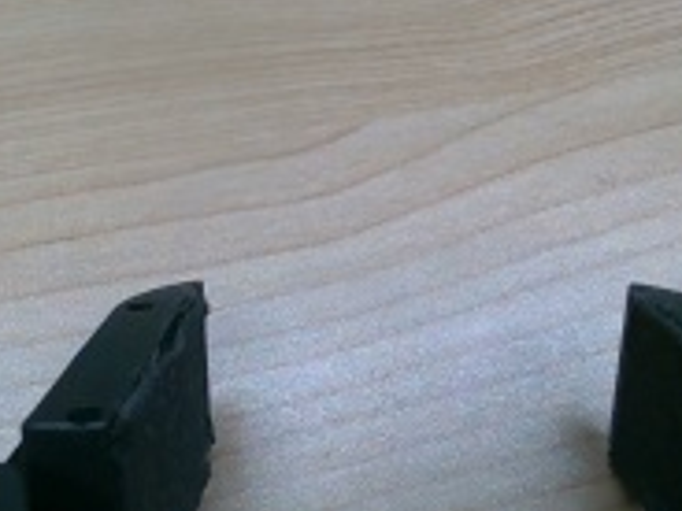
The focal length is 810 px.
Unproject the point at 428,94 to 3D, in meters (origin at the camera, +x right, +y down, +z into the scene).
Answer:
(0.015, -0.028, 0.144)

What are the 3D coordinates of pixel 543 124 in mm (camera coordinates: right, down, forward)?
(35, -22, 140)

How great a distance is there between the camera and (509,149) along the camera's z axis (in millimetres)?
137

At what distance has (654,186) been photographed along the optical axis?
0.436ft

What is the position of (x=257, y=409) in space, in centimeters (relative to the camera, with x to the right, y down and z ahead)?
(-1.2, 2.2, 11.1)

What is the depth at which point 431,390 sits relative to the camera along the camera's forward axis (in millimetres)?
113

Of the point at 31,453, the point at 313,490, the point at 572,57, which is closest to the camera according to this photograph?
the point at 31,453

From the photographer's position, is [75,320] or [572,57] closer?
[75,320]

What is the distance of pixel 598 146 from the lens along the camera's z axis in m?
0.14

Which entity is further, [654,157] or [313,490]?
[654,157]

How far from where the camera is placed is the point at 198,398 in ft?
0.29

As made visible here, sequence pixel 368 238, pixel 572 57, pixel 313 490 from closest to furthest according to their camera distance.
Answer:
pixel 313 490, pixel 368 238, pixel 572 57

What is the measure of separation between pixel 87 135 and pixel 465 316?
0.233 feet

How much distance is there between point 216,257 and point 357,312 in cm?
2.4

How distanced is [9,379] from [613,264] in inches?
3.61

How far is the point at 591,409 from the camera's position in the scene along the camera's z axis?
112mm

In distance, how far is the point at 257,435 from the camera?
109 mm

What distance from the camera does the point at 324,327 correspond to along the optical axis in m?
0.12

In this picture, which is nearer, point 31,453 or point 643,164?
point 31,453

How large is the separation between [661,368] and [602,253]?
0.05 m

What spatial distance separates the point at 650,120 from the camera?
141 millimetres

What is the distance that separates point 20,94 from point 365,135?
0.06m

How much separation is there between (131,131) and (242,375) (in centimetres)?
5.1
